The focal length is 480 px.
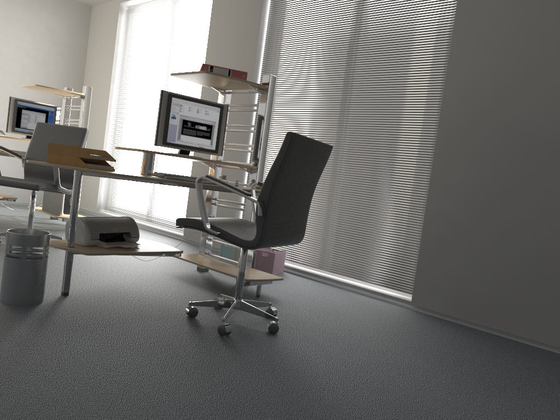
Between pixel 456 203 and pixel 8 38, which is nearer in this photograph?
pixel 456 203

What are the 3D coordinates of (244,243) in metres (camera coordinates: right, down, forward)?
(-0.18, 0.16, 2.41)

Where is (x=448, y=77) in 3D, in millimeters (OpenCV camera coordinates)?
(1221, -956, 3511)

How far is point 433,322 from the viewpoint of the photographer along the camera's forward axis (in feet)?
10.8

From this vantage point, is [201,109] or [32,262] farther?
[201,109]

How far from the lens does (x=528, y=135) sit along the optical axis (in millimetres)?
3142

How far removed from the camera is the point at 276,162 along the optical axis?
233 cm

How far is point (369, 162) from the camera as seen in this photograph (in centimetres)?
399

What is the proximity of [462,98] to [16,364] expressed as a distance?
3116mm

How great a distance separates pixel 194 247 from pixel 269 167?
119cm

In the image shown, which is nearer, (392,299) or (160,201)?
(392,299)

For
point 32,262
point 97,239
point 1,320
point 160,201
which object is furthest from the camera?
point 160,201

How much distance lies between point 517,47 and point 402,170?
1.15 meters

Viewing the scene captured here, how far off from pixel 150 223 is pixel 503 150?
4317 mm

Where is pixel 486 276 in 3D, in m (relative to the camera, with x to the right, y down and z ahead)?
(1.40, 0.45, 3.27)

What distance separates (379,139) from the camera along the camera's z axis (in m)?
3.94

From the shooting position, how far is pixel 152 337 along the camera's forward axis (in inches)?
89.4

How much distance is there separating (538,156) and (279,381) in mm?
2254

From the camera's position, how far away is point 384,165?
3911 millimetres

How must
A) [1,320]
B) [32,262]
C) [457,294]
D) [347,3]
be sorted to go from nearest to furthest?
1. [1,320]
2. [32,262]
3. [457,294]
4. [347,3]

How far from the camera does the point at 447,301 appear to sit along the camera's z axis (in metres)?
3.44

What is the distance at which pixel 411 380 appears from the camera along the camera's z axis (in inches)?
85.8

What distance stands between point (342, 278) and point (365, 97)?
1.55 meters
